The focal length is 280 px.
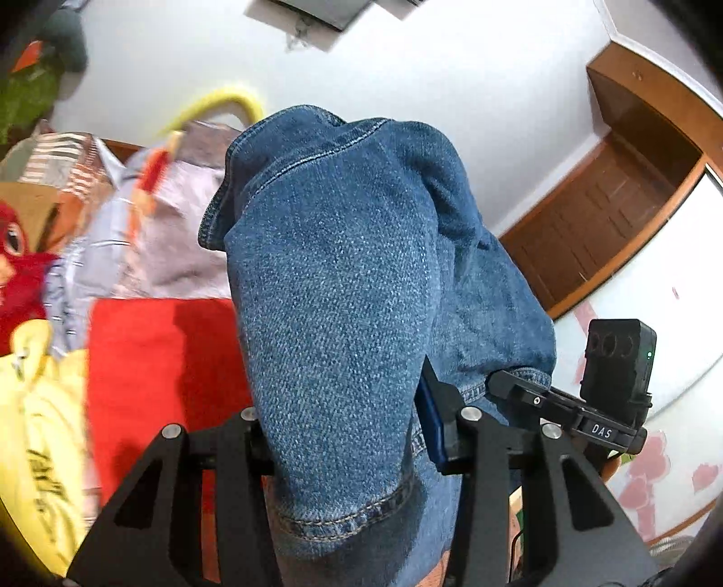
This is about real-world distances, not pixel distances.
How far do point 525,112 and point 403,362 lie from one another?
73.79 inches

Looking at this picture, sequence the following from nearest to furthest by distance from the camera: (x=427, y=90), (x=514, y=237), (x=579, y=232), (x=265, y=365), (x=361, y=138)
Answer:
1. (x=265, y=365)
2. (x=361, y=138)
3. (x=427, y=90)
4. (x=579, y=232)
5. (x=514, y=237)

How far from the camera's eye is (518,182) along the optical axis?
1.735m

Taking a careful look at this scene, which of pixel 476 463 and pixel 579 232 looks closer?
pixel 476 463

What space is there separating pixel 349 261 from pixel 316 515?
80 mm

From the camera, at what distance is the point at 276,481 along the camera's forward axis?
6.5 cm

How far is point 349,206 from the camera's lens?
95 mm

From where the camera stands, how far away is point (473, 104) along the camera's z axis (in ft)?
3.812

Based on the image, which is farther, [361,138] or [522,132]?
[522,132]

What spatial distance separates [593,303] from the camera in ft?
3.172

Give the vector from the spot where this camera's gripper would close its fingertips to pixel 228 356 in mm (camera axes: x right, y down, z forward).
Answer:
(-158, 43, 163)

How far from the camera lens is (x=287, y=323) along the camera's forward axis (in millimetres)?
79

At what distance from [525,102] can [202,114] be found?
5.724 feet

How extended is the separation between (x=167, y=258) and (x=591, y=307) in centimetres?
152.1

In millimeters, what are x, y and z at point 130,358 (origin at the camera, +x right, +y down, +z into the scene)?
(-261, 76, 223)

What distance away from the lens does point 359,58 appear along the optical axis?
88.2cm

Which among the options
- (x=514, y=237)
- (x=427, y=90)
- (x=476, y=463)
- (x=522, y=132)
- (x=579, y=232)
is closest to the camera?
(x=476, y=463)

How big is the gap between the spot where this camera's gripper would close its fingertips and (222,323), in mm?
254

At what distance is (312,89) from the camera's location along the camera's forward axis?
96.7 centimetres

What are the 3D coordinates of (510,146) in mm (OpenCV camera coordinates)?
(969, -938, 1438)

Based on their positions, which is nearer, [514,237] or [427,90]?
[427,90]

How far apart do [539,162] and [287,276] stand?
7.309ft

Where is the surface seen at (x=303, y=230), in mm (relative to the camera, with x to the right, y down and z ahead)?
(-19, -20, 90)

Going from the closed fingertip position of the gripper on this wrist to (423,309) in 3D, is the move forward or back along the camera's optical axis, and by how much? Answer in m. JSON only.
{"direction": "back", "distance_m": 0.036}

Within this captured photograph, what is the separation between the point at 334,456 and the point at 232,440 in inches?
1.19

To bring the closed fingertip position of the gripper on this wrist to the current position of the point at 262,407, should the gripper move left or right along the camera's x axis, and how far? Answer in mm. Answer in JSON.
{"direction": "left", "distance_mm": 28}

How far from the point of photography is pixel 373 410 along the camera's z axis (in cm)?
7.6
